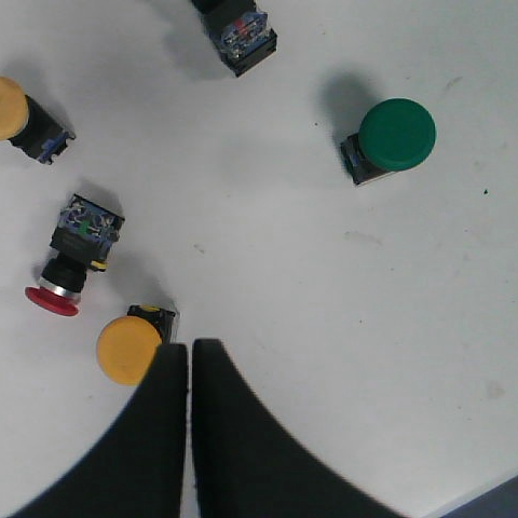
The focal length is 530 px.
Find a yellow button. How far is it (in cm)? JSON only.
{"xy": [127, 350], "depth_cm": 30.2}
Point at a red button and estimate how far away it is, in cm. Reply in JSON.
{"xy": [60, 283], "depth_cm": 34.5}
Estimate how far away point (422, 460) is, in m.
0.354
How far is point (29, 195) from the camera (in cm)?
39.6
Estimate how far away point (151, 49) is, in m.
0.383
